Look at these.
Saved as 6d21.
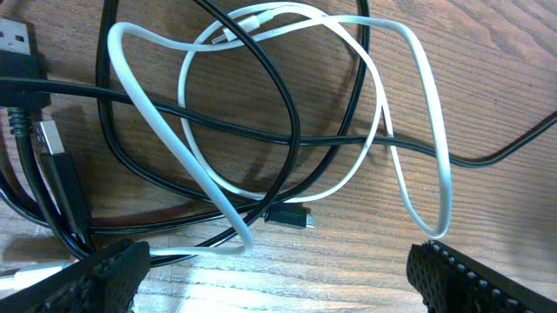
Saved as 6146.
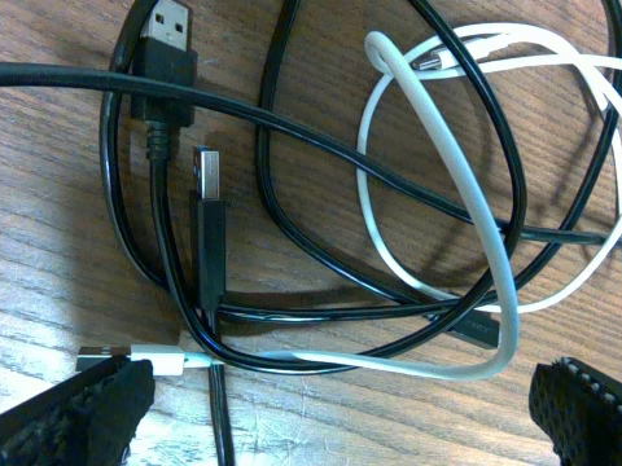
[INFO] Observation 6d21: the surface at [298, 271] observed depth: 154 mm
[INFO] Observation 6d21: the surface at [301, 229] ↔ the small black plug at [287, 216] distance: 17 mm
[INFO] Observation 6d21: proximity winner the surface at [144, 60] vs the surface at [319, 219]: The surface at [144, 60]
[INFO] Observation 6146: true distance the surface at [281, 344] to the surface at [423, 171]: 75 mm
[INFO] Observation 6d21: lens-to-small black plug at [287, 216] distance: 142 mm
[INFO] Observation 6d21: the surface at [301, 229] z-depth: 153 mm
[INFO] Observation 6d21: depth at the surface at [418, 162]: 176 mm
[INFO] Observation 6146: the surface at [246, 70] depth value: 127 mm
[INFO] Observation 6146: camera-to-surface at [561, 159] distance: 153 mm
